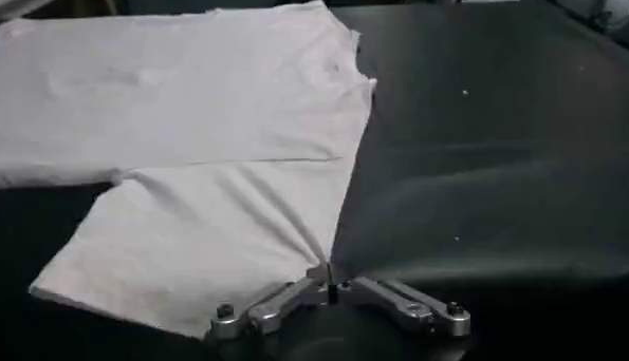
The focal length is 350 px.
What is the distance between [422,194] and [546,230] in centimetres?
9.1

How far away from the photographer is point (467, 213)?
265 millimetres

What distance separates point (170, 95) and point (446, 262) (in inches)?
13.89

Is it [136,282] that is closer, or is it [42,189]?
[136,282]

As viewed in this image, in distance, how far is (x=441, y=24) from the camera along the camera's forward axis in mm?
583

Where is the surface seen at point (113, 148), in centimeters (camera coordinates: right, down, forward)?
(-19.6, -3.1, 33.3)

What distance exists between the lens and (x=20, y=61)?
19.52 inches

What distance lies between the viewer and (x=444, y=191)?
283 mm

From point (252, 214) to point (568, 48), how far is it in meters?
0.52

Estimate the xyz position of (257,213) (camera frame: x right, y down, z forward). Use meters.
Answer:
(-0.043, 0.025, 0.259)

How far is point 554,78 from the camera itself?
42.8 cm

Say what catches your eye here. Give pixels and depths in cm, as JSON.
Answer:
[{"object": "counter", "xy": [499, 158], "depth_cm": 31.4}]

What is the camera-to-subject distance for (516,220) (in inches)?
10.17

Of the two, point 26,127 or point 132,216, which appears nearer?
point 132,216

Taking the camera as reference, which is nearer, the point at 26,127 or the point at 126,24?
the point at 26,127

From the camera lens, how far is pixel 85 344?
197mm

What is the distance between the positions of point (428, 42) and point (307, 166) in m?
0.34

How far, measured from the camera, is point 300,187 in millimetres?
283
